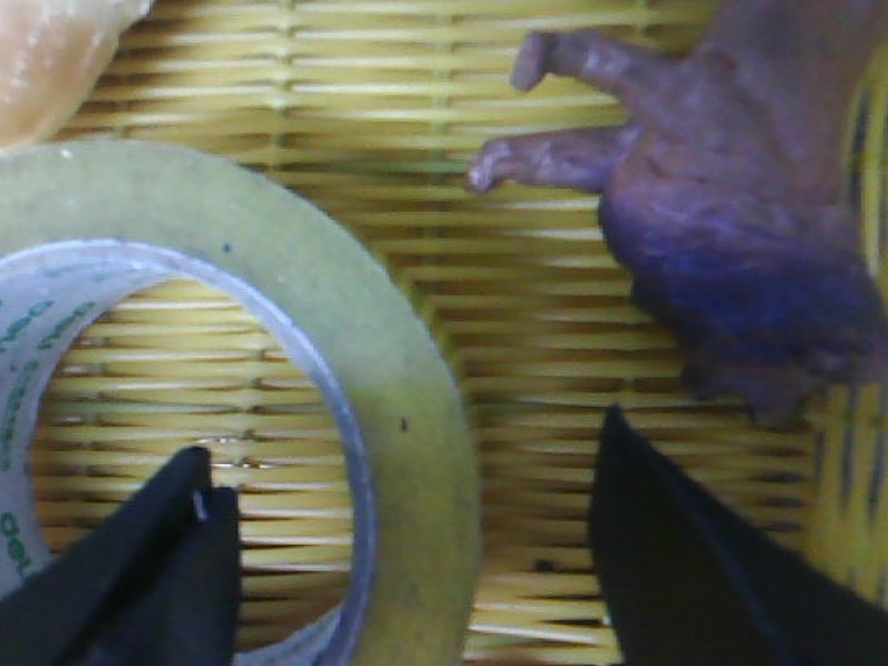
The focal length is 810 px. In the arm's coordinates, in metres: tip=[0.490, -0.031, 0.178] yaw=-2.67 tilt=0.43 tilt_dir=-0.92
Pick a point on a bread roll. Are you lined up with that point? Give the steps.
Bread roll: at (7, 2)
Where the gripper would land: (414, 501)
Offset right in the image ≈ -0.063 m
Offset up in the image ≈ 0.078 m
Image right, in the arm's axes = (cos(yaw), sin(yaw)) = (cos(-2.67), sin(-2.67)) = (-0.891, -0.454)
Image up, in the arm's axes = (-sin(yaw), cos(yaw)) = (0.454, -0.891)
Move = offset right × image right + offset up × image up = -0.063 × (-0.891, -0.454) + 0.078 × (0.454, -0.891) = (0.092, -0.041) m
Goal = tip + move = (0.490, -0.031) + (0.092, -0.041) = (0.582, -0.072) m
Distance to move = √(0.092² + (-0.041)²) = 0.101 m
Lined up (within 0.02 m)? 0.101 ≥ 0.02, so no
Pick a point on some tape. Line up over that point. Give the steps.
Tape: at (7, 258)
Where the gripper would land: (414, 501)
Offset right in the image ≈ -0.059 m
Offset up in the image ≈ 0.037 m
Image right, in the arm's axes = (cos(yaw), sin(yaw)) = (cos(-2.67), sin(-2.67)) = (-0.891, -0.454)
Image up, in the arm's axes = (-sin(yaw), cos(yaw)) = (0.454, -0.891)
Move = offset right × image right + offset up × image up = -0.059 × (-0.891, -0.454) + 0.037 × (0.454, -0.891) = (0.069, -0.006) m
Goal = tip + move = (0.490, -0.031) + (0.069, -0.006) = (0.559, -0.037) m
Distance to move = √(0.069² + (-0.006)²) = 0.069 m
Lined up already (within 0.02 m)? 0.069 ≥ 0.02, so no
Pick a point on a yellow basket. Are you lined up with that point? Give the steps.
Yellow basket: at (327, 48)
Where the gripper would land: (414, 501)
Offset right in the image ≈ -0.019 m
Offset up in the image ≈ 0.082 m
Image right, in the arm's axes = (cos(yaw), sin(yaw)) = (cos(-2.67), sin(-2.67)) = (-0.891, -0.454)
Image up, in the arm's axes = (-sin(yaw), cos(yaw)) = (0.454, -0.891)
Move = offset right × image right + offset up × image up = -0.019 × (-0.891, -0.454) + 0.082 × (0.454, -0.891) = (0.054, -0.064) m
Goal = tip + move = (0.490, -0.031) + (0.054, -0.064) = (0.544, -0.095) m
Distance to move = √(0.054² + (-0.064)²) = 0.084 m
Lined up (within 0.02 m)? 0.084 ≥ 0.02, so no
